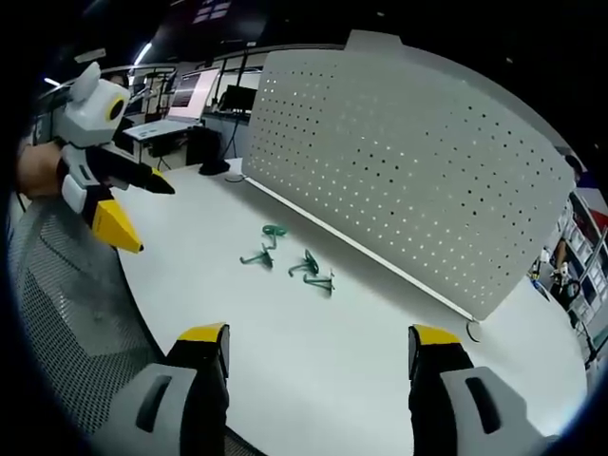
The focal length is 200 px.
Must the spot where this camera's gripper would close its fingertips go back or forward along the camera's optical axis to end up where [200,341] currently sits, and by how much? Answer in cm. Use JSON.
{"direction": "back", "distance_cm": 5.2}

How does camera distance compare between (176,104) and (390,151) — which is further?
(176,104)

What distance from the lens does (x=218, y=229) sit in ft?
1.090

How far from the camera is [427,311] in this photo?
0.987 feet

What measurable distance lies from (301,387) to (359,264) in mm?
242

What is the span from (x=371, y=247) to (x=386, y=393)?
0.892 ft

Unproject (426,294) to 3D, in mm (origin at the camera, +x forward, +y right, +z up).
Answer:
(336, 213, -119)

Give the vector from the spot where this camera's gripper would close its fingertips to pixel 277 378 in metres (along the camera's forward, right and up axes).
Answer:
(0.037, -0.051, -0.094)

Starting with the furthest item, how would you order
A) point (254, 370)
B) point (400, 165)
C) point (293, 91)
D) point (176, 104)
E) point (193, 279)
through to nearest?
point (176, 104)
point (293, 91)
point (400, 165)
point (193, 279)
point (254, 370)

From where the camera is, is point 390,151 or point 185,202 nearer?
point 390,151

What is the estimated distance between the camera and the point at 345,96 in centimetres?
30.7

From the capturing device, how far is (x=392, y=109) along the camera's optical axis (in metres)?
0.272

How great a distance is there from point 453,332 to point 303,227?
365 mm

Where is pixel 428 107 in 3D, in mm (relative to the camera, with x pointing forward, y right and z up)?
(237, 180, 201)

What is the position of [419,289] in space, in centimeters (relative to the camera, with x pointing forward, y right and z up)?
(34.5, 20.1, -10.9)

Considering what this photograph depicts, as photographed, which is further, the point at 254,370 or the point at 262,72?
the point at 262,72

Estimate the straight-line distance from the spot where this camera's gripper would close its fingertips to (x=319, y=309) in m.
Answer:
0.139

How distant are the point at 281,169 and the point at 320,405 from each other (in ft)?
1.479

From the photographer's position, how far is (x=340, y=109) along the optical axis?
32.2 cm

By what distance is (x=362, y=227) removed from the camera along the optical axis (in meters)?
0.384

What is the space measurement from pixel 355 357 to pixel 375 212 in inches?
9.86

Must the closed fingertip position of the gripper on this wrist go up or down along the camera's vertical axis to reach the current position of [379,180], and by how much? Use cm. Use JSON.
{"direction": "up", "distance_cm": 15.0}

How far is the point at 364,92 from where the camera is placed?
0.285m

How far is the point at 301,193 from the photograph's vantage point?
0.440 meters

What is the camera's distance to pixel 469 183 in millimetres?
243

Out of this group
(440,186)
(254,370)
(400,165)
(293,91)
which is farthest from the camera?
(293,91)

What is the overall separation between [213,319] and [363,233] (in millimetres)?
302
